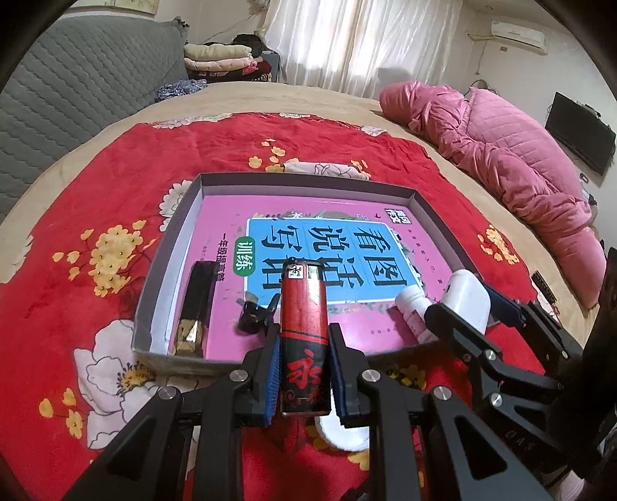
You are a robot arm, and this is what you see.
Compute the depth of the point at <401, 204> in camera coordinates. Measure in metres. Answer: ~0.320 m.
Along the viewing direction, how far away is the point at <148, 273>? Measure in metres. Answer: ~0.147 m.
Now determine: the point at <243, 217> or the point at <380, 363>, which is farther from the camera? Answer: The point at <243, 217>.
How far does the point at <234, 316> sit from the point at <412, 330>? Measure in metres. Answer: ~0.140 m.
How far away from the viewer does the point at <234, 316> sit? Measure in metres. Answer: ~0.170 m.
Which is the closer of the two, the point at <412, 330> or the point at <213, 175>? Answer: The point at <412, 330>.
